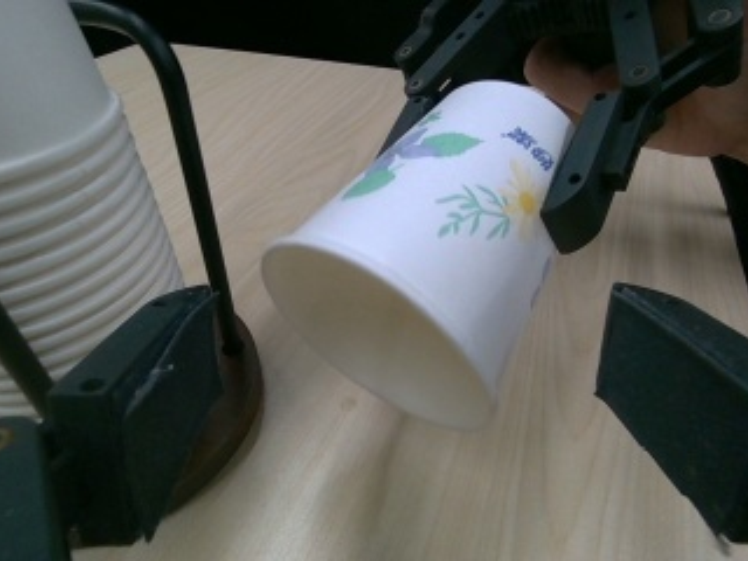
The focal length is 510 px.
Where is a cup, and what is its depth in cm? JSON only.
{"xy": [403, 276], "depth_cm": 10.2}
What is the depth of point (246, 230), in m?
0.29
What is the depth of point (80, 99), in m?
0.11
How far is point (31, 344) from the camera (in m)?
0.12
